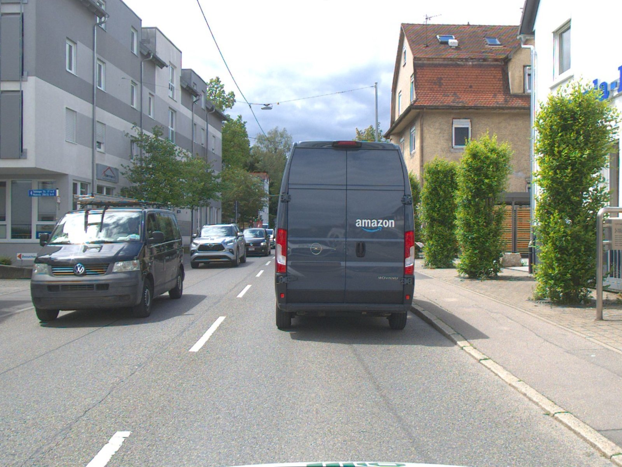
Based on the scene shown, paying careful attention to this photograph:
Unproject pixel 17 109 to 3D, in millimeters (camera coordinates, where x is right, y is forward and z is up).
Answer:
(-11267, 24332, 4532)

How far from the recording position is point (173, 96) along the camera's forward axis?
43.0 m

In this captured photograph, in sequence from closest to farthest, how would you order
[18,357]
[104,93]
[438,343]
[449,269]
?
[18,357]
[438,343]
[449,269]
[104,93]

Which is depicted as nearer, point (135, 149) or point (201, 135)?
point (135, 149)

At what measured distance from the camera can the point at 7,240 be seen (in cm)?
2769

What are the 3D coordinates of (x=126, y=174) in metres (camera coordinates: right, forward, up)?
(-9.47, 32.46, 2.86)

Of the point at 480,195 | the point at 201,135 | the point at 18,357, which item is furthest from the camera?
the point at 201,135

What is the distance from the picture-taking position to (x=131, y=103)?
34345 mm

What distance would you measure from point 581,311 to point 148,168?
86.5 ft

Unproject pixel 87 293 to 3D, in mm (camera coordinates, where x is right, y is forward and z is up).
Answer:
(-3715, 10507, -948)

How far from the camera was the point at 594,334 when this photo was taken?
8.58 m

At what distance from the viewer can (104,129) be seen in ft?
102

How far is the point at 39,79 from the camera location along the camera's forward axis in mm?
24677

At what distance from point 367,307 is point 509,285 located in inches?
292

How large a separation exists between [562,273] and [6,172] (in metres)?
22.4

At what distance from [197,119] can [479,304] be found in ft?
129

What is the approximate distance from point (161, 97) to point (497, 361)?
35.4 metres

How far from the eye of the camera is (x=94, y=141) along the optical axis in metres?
29.7

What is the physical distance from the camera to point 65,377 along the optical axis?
21.6 ft

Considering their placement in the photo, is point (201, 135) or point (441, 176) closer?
point (441, 176)

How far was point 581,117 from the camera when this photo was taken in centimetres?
1131

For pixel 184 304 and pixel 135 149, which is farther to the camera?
pixel 135 149

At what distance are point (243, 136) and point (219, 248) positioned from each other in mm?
56227
